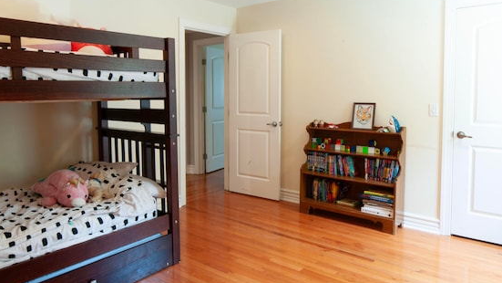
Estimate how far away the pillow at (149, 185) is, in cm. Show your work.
Endpoints: (130, 174), (165, 197)
Physical size ≈ 29.9 cm
Size in the image = √((165 - 130)² + (197 - 174)²) = 42 px
Focal length ≈ 350 px
Depth = focal length × physical size / size in the image = 350 × 29.9 / 42 = 249.2 cm
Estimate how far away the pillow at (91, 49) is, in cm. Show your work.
Endpoints: (70, 47), (112, 50)
Physical size ≈ 28.9 cm
Size in the image = √((112 - 70)² + (50 - 47)²) = 42 px
Depth = focal length × physical size / size in the image = 350 × 28.9 / 42 = 240.8 cm
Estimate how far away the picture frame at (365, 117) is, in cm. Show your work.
Endpoints: (363, 102), (363, 129)
Physical size ≈ 26.5 cm
Size in the image = 129 - 102 = 27 px
Depth = focal length × physical size / size in the image = 350 × 26.5 / 27 = 343.5 cm
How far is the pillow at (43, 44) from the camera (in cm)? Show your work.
Endpoints: (22, 43), (70, 47)
Physical size ≈ 33.4 cm
Size in the image = √((70 - 22)² + (47 - 43)²) = 48 px
Depth = focal length × physical size / size in the image = 350 × 33.4 / 48 = 243.5 cm
